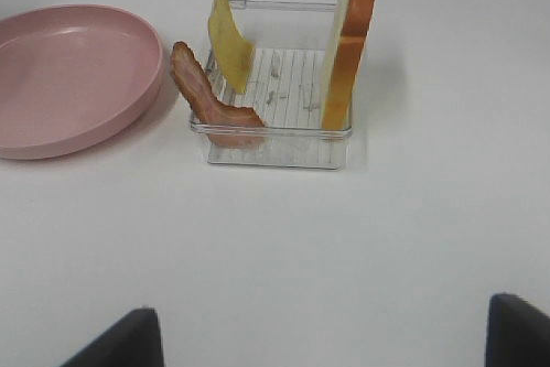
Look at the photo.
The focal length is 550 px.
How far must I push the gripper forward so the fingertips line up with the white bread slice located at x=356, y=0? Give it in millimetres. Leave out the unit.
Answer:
331
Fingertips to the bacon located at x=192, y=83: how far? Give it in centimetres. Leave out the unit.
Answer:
35
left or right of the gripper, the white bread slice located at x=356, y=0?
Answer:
right
